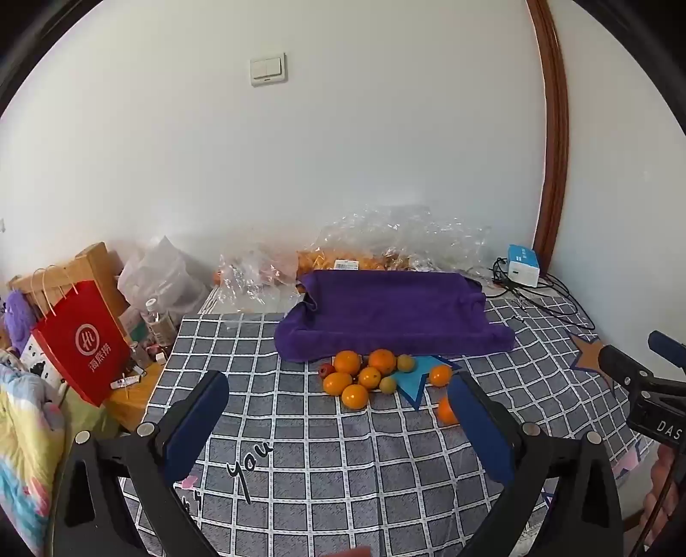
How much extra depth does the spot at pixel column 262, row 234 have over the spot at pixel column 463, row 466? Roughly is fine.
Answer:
about 0.43m
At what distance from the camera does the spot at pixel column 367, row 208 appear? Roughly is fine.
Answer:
about 0.64m
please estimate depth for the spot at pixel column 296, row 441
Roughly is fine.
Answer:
about 0.28m
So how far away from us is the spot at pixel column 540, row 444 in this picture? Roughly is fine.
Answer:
about 0.05m
